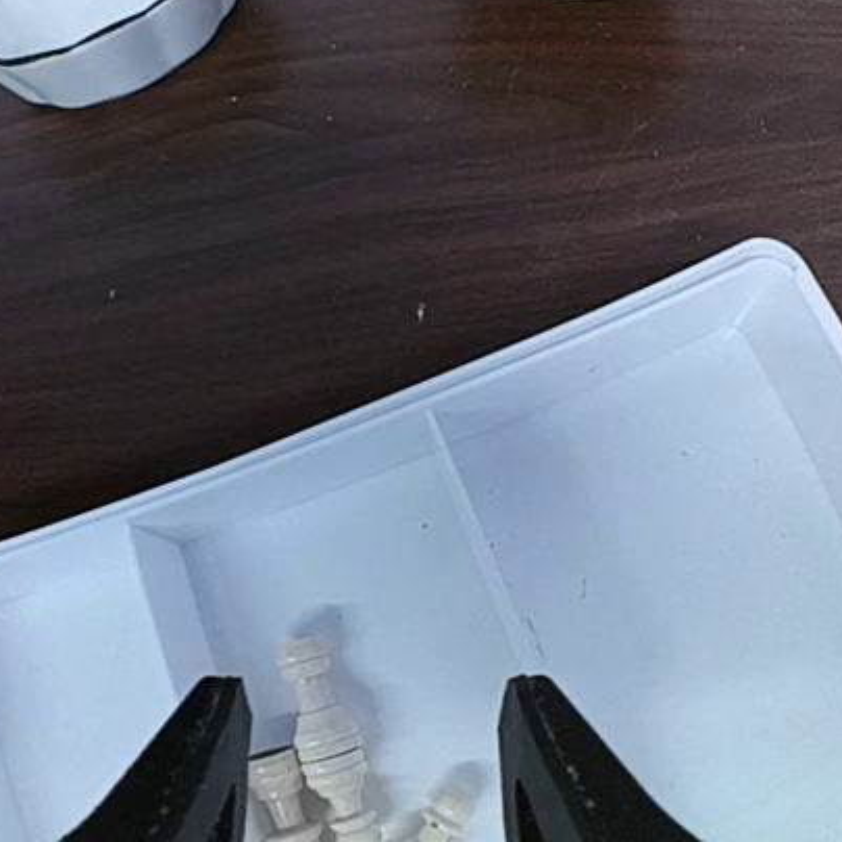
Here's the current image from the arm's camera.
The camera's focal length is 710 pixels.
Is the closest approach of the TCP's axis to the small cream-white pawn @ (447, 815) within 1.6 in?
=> no
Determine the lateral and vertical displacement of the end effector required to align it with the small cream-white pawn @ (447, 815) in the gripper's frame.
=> right: 0.8 in; down: 3.3 in
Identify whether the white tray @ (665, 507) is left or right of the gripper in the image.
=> right
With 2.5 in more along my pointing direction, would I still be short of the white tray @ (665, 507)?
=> yes
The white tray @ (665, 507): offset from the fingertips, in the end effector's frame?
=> right: 3.2 in; down: 1.1 in; forward: 3.2 in
